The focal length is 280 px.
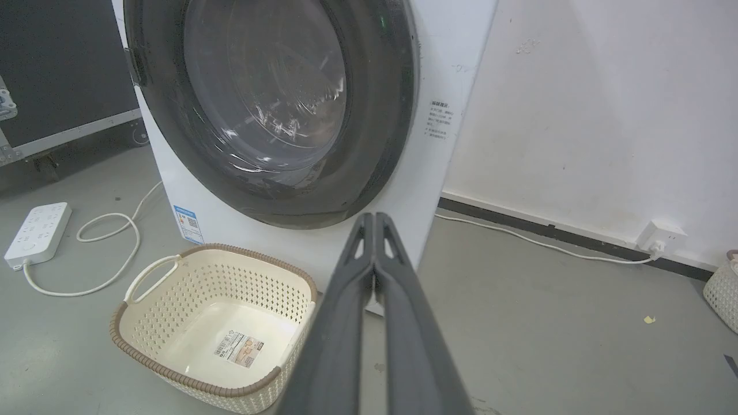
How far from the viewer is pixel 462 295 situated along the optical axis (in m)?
0.743

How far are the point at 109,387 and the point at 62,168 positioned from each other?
3.350 ft

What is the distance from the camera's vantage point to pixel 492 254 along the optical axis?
88.5 cm

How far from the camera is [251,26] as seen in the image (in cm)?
42.2

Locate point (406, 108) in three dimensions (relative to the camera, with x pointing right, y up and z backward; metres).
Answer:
(0.045, 0.112, -0.326)

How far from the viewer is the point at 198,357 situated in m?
0.533

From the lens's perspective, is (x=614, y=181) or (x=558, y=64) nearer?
(x=558, y=64)

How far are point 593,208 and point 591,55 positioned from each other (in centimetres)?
46.1

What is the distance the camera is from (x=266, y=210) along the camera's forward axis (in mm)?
505

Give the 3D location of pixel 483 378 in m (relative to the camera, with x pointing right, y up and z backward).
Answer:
(0.239, -0.358, -0.567)

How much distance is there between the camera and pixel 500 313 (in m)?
0.702

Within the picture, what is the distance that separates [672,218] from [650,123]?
333mm

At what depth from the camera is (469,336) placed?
64.3 centimetres

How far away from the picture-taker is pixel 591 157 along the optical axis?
0.806 meters

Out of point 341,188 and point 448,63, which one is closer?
point 448,63

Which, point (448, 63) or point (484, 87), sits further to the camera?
point (484, 87)

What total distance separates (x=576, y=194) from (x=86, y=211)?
1.544 m

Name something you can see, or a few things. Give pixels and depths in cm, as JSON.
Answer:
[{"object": "socket", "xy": [661, 236], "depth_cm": 82.2}]
